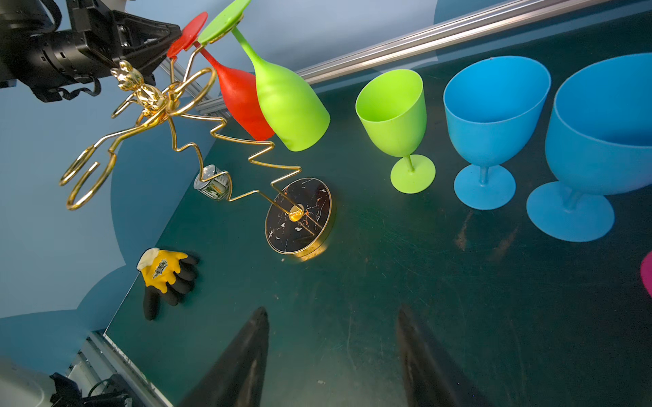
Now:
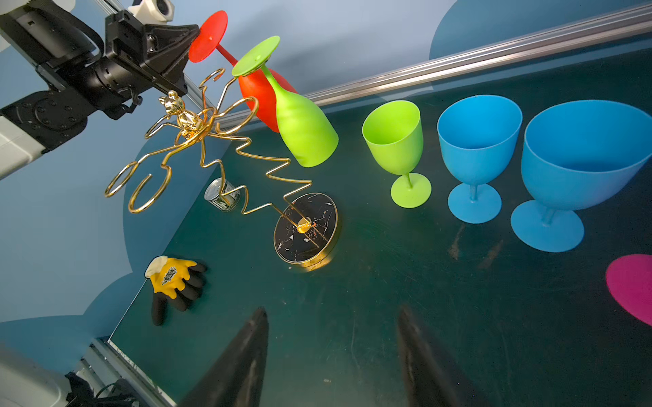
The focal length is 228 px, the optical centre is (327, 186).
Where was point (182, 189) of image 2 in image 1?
[172, 178]
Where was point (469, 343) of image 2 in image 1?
[477, 344]
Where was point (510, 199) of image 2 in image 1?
[526, 182]
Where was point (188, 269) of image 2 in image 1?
[180, 261]
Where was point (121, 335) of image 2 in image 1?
[115, 328]
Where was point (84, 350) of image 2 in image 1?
[80, 343]
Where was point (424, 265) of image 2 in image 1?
[427, 257]
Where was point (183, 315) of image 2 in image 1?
[175, 309]
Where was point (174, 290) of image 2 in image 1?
[165, 284]
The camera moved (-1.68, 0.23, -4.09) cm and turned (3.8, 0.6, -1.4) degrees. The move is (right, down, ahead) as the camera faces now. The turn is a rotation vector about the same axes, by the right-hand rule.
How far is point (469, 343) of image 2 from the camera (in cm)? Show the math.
Same point in image 1: (477, 344)
Lens distortion: small, but non-square pixels can throw off triangulation
Depth by eye: about 28.5 cm
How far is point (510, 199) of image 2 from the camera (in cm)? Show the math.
Same point in image 1: (526, 182)
Lens distortion: small
Without the rotation = (526, 182) rotated by (-3.8, -0.6, 1.4) degrees = (522, 202)
Disparity in x = 522 - 510 = 12 px
Pixels from centre = 522 - 327 = 195 px
Depth = (focal length * move right - pixels from centre * move ahead) / disparity = (228 * (-1.68) - 195 * (-4.09)) / 12 = (-383.04 - (-797.55)) / 12 = 414.51 / 12 = 34.5 cm
